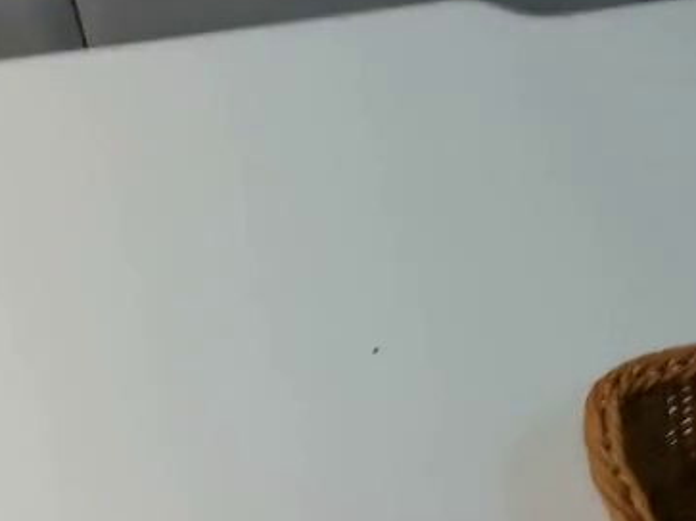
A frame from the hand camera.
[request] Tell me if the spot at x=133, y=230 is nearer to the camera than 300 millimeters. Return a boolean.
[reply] false
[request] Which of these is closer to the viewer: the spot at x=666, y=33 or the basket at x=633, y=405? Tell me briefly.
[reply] The closer one is the basket at x=633, y=405.
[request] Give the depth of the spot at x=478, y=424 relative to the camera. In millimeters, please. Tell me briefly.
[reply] 552 millimeters, roughly.
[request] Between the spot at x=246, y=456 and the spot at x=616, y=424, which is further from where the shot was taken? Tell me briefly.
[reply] It's the spot at x=246, y=456.
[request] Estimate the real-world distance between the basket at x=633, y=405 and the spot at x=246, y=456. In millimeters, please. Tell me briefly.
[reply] Roughly 180 millimeters in a straight line.
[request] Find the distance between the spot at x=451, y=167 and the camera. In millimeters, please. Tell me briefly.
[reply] Estimated at 671 millimeters.
